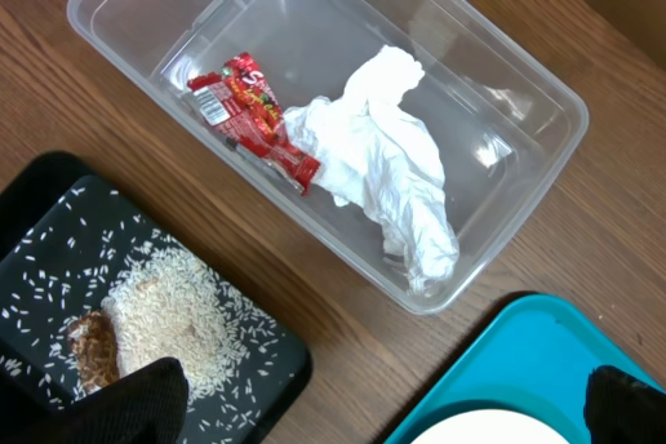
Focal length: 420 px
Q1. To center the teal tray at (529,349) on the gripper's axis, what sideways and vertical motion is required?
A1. In the end effector's frame, pointing the fingers straight at the teal tray at (529,349) calls for a shift of 12.6 cm to the right and 18.4 cm down.

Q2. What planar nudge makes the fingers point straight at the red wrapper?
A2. Go 11.3 cm to the left and 0.7 cm up.

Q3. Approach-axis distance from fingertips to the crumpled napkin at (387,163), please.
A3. About 24.1 cm, forward only.

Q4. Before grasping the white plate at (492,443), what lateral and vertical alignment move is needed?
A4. Just 8.9 cm to the right and 24.8 cm down.

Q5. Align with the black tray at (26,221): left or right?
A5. Left, I think.

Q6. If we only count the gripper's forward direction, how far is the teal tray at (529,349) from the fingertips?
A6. Something like 22.0 cm.

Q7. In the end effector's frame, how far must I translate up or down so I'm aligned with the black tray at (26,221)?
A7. The up/down offset of the black tray at (26,221) from the tool axis, in the gripper's frame, is 7.0 cm down.

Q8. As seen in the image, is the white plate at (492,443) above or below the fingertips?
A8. In the image, the white plate at (492,443) is below the fingertips.

